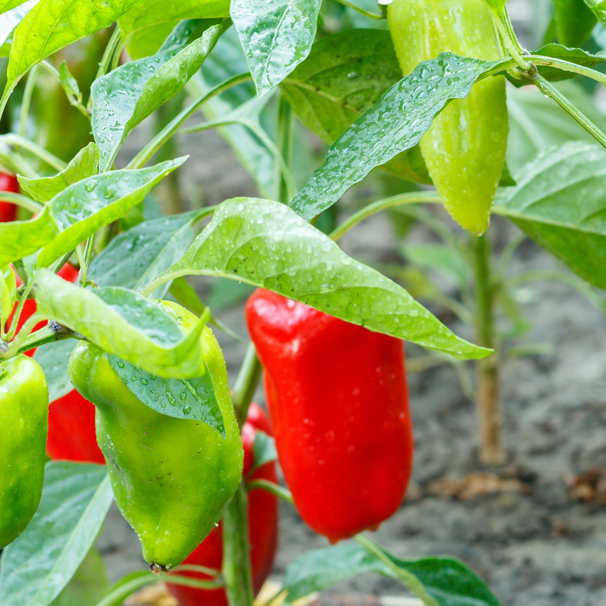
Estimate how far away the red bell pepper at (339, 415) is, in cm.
144.0
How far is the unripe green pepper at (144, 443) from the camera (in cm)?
124.7
